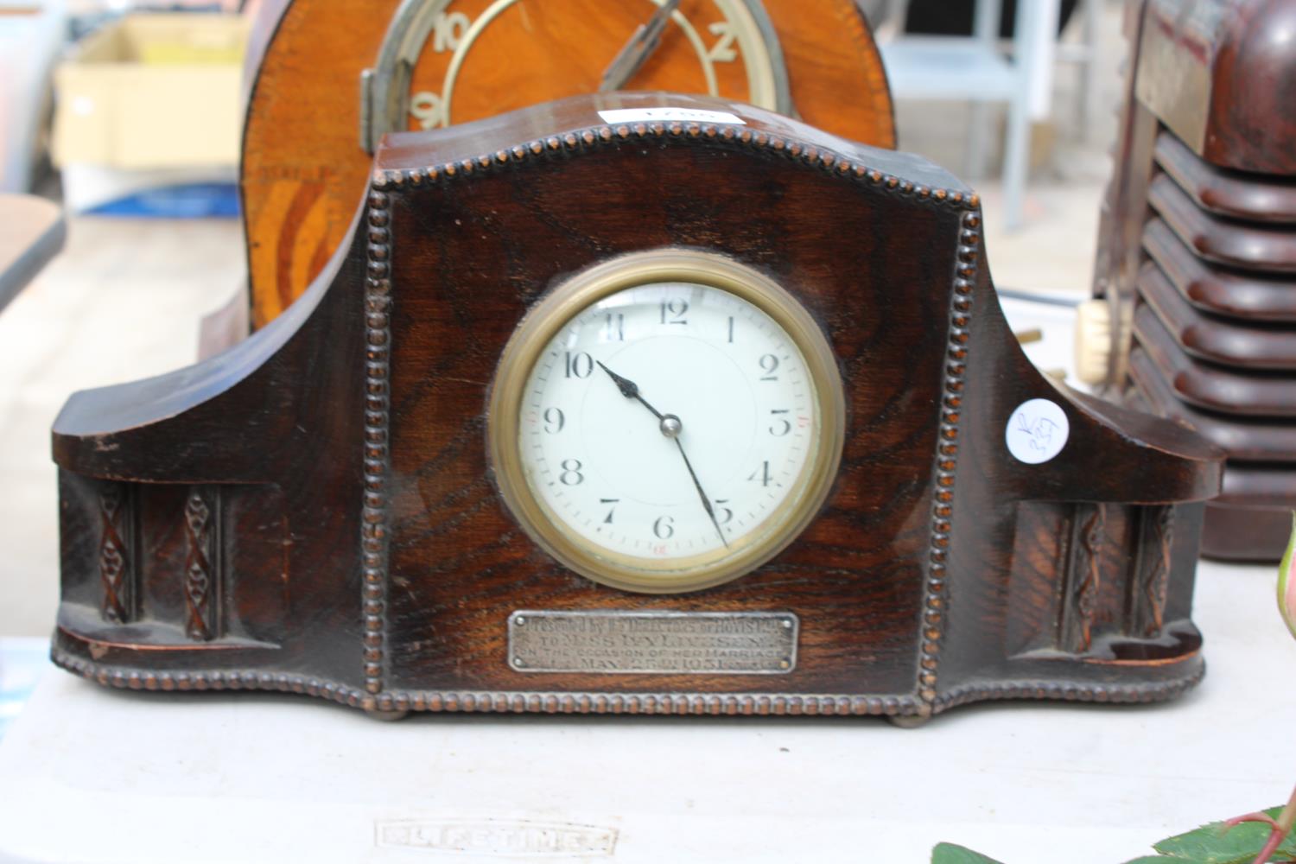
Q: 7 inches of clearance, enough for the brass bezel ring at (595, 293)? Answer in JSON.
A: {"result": true}
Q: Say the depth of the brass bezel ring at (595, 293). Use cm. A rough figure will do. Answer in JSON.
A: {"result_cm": 77}
